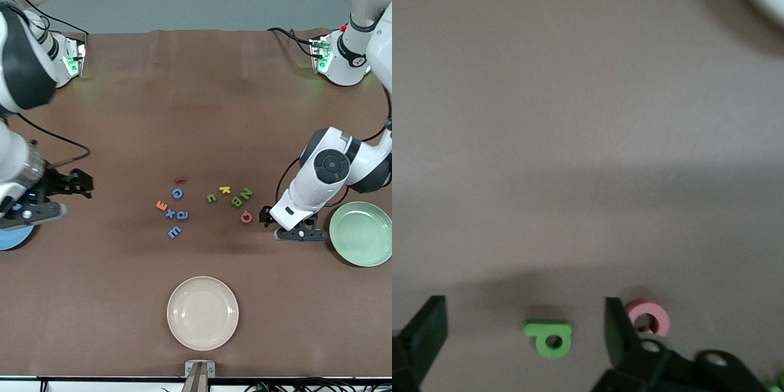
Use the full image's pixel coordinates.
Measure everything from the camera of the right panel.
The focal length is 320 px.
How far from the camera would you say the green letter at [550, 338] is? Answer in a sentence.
The depth is 21.8 cm.
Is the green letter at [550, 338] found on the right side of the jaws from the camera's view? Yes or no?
yes
